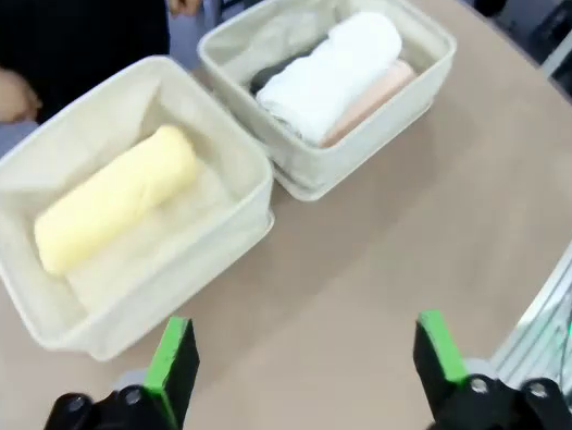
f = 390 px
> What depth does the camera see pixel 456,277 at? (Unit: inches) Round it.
19
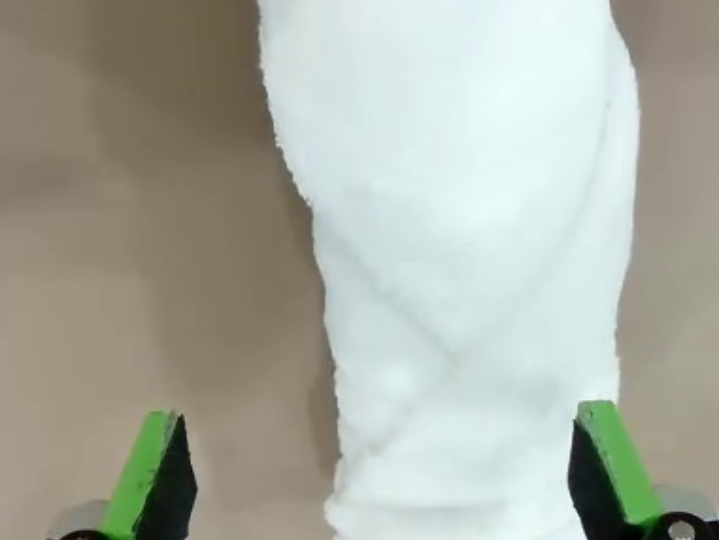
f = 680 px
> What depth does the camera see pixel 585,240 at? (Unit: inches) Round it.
5
